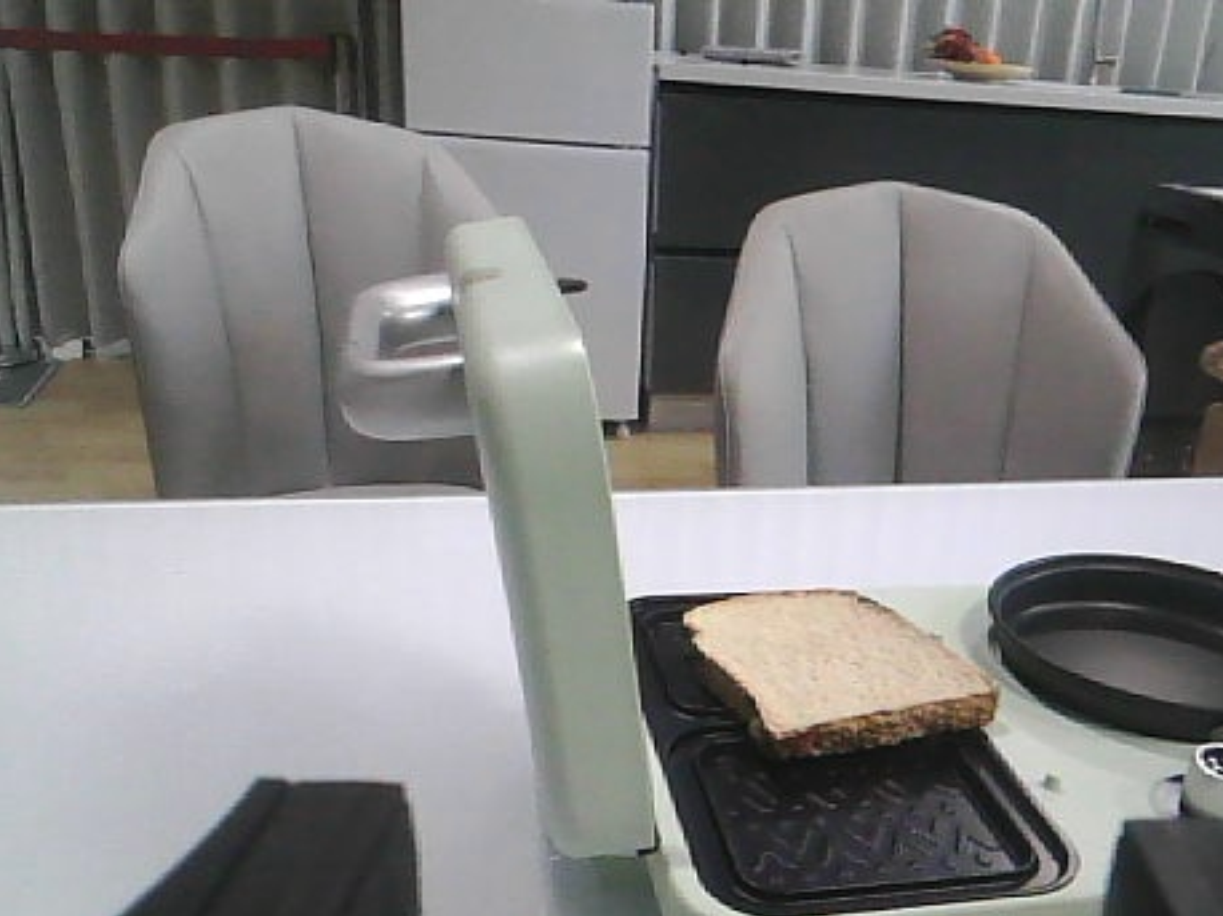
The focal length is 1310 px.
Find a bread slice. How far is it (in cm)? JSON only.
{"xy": [826, 674], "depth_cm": 54.6}
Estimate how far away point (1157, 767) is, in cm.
52.5
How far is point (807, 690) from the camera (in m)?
0.528
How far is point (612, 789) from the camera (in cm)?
37.8
